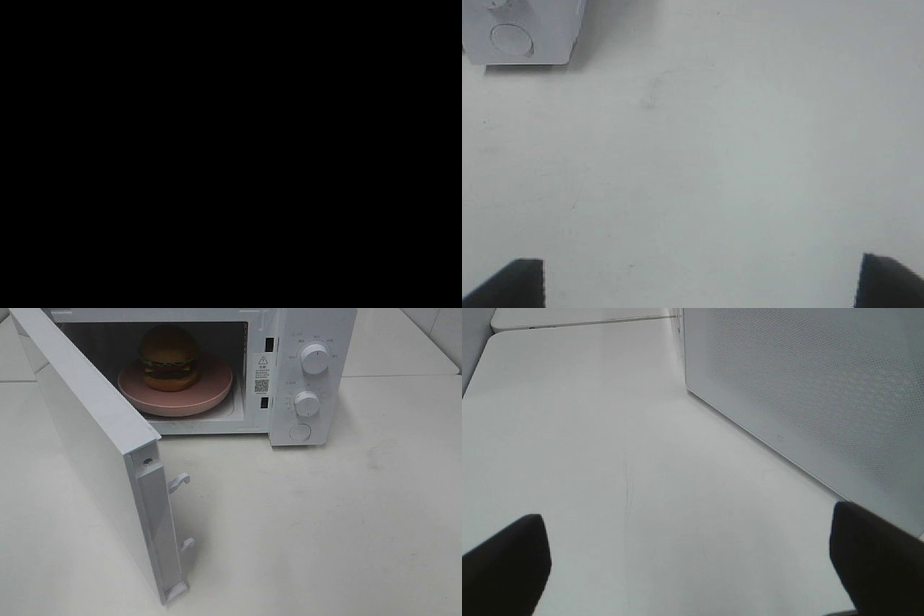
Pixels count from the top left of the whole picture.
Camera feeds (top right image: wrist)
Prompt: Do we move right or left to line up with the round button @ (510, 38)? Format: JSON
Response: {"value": "left"}

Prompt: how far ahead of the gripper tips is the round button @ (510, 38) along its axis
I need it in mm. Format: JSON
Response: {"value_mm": 408}

